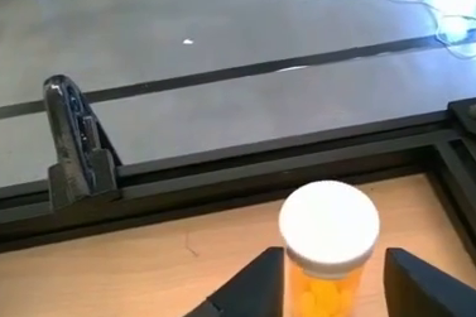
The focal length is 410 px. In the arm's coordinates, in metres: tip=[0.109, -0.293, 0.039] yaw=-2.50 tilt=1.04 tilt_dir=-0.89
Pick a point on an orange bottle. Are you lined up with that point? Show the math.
Orange bottle: pixel (327, 258)
Where the gripper would land if lowered vertically: (334, 263)
Error right in the image ~ -0.002 m
Error up in the image ~ -0.003 m
Image right, in the arm's axes = (cos(yaw), sin(yaw)) = (cos(-2.50), sin(-2.50)) = (-0.801, -0.598)
Image up, in the arm's axes = (-sin(yaw), cos(yaw)) = (0.598, -0.801)
Move = error right * image right + error up * image up = -0.002 * (-0.801, -0.598) + (-0.003) * (0.598, -0.801) = (0.000, 0.004) m
New position = tip + move = (0.109, -0.293) + (0.000, 0.004) = (0.109, -0.289) m
Distance to move = sqrt(0.000**2 + 0.004**2) = 0.004 m
Lined up (within 0.02 m)? 0.004 < 0.02, so yes
